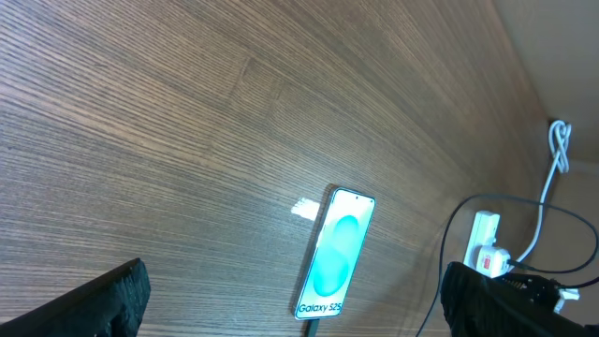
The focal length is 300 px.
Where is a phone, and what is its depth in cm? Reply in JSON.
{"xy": [350, 209], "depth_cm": 33.1}
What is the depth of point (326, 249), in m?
0.322
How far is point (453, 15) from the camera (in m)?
0.395
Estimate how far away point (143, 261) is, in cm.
22.1
